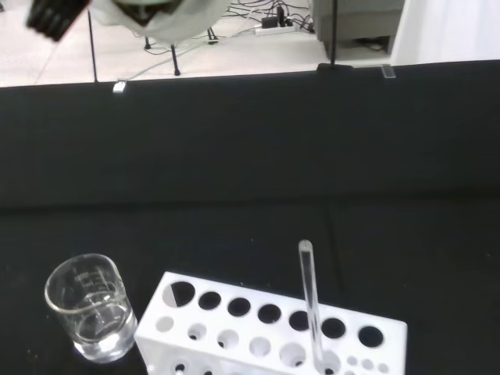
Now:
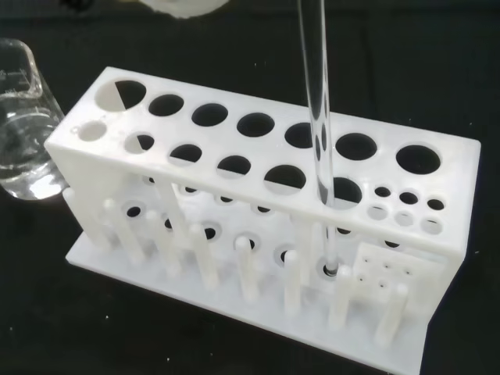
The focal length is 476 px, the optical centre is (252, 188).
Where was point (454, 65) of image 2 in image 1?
[391, 237]
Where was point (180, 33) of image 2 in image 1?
[195, 214]
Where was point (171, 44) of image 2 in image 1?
[189, 224]
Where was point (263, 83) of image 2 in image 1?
[260, 255]
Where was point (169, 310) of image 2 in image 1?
out of view
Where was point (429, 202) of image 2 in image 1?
[379, 368]
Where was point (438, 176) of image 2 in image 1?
[383, 349]
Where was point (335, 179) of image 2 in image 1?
[323, 352]
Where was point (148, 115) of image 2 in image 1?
[199, 309]
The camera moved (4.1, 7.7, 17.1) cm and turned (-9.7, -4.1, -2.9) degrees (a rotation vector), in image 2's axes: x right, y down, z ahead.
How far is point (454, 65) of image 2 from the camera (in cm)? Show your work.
In image 1: (391, 237)
Lens distortion: small
Without the rotation = (391, 237) rotated by (9.7, 4.1, 2.9) degrees = (427, 164)
Shift in y = 164 - 65 = 99 px
Pixels from centre = 164 - 188 = -24 px
Depth = (focal length × move down - pixels from centre × move ahead) / shift = (476 × 7.7 - (-24) × 17.1) / 99 = (3665.2 - (-410.4)) / 99 = 4075.6 / 99 = 41.2 cm
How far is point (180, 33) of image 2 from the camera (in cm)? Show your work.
In image 1: (195, 214)
Lens distortion: small
Without the rotation = (195, 214) rotated by (9.7, 4.1, 2.9) degrees = (230, 131)
Shift in y = 131 - 33 = 98 px
Pixels from centre = 131 - 188 = -57 px
Depth = (focal length × move down - pixels from centre × move ahead) / shift = (476 × 7.7 - (-57) × 17.1) / 98 = (3665.2 - (-974.7)) / 98 = 4639.9 / 98 = 47.3 cm
